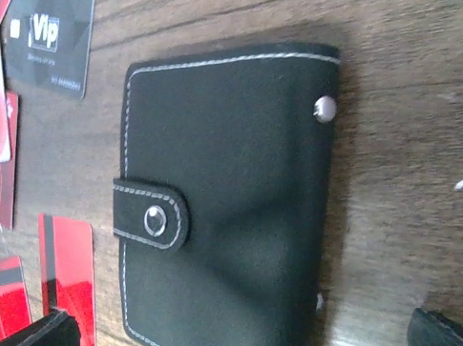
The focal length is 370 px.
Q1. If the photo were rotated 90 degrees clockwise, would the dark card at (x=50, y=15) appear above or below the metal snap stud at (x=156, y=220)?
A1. above

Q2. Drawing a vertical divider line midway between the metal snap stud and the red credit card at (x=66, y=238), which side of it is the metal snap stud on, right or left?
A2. right

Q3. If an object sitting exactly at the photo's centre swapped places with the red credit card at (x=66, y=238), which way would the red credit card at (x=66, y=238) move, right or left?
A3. right

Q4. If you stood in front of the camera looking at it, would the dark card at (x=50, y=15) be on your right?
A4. yes

